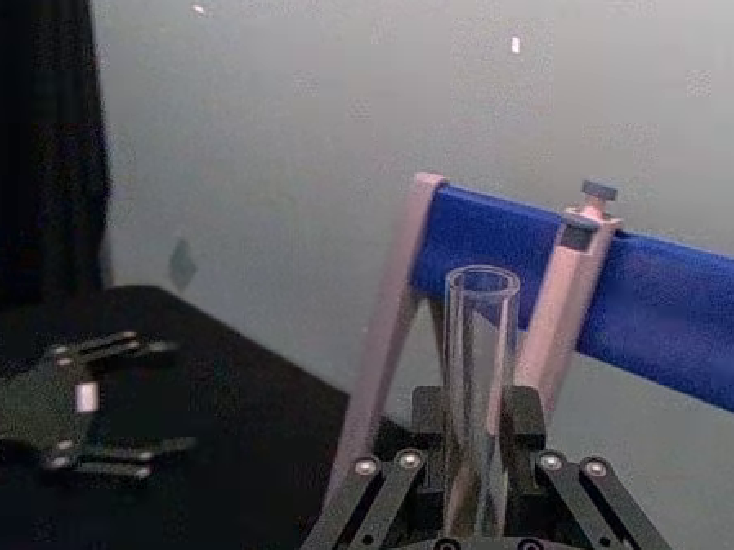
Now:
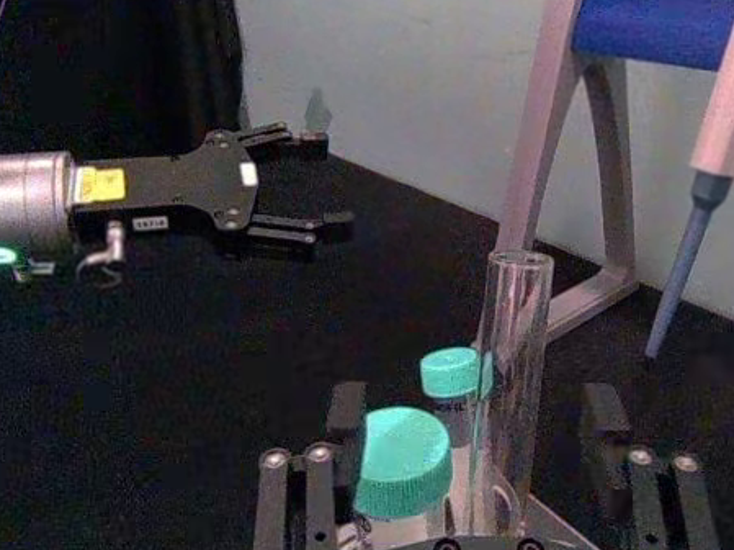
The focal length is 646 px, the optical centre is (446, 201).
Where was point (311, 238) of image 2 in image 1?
[146, 471]
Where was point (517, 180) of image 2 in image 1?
[358, 398]
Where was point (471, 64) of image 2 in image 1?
[334, 244]
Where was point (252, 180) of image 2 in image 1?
[89, 403]
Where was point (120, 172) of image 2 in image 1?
out of view
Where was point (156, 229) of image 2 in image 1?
out of view
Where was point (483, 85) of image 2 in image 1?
[343, 265]
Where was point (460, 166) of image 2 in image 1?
[319, 336]
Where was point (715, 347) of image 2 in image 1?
hidden
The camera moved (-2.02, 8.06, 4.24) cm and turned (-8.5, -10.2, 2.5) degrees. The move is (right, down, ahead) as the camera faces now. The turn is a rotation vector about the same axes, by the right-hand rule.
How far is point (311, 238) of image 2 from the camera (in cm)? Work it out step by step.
Same point in image 1: (146, 471)
Lens distortion: small
With the camera's turn undone = (146, 471) rotated by (8.5, 10.2, -2.5) degrees = (296, 361)
Shift in y = 361 - 238 = 123 px
Pixels from centre = 361 - 201 = 160 px
Depth = (focal length * move down - pixels from centre * move ahead) / shift = (646 * 8.06 - 160 * 4.24) / 123 = (5206.76 - 678.4) / 123 = 4528.36 / 123 = 36.8 cm
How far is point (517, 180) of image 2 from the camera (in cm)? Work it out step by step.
Same point in image 1: (358, 398)
Lens distortion: small
With the camera's turn undone = (358, 398) rotated by (8.5, 10.2, -2.5) degrees = (481, 297)
Shift in y = 297 - 180 = 117 px
Pixels from centre = 297 - 201 = 96 px
Depth = (focal length * move down - pixels from centre * move ahead) / shift = (646 * 8.06 - 96 * 4.24) / 117 = (5206.76 - 407.04) / 117 = 4799.72 / 117 = 41.0 cm
